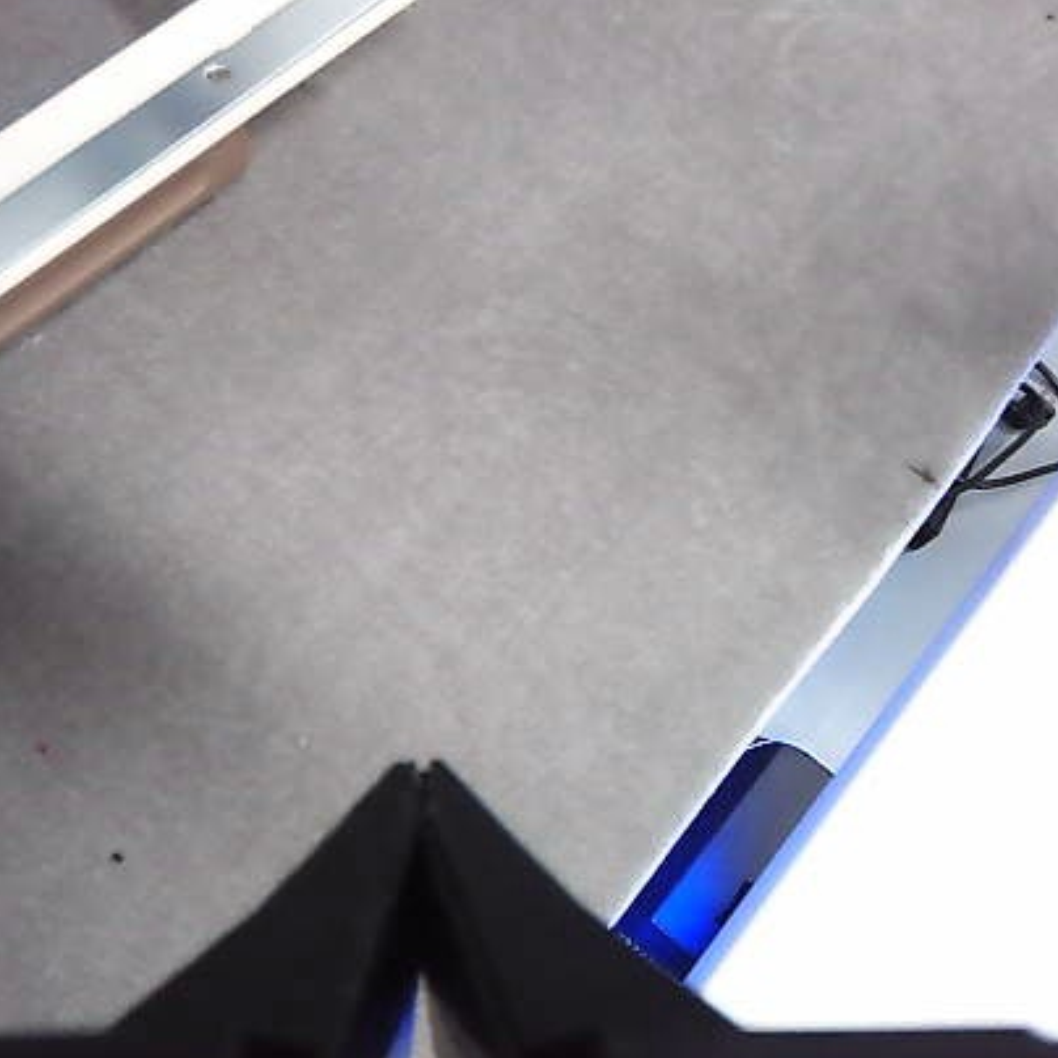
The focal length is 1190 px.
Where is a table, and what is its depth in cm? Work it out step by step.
Pixel: (559, 404)
Endpoints: (171, 234), (639, 881)
Apparent span = sqrt((639 - 171)^2 + (881 - 234)^2) = 799 px
Actual span ≈ 24.6 cm
Depth = focal length * actual span / apparent span = 1190 * 24.6 / 799 = 36.6 cm
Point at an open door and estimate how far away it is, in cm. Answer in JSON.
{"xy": [85, 166], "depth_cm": 33.6}
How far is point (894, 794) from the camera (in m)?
0.346
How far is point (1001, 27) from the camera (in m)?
0.444
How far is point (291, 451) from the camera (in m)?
0.363
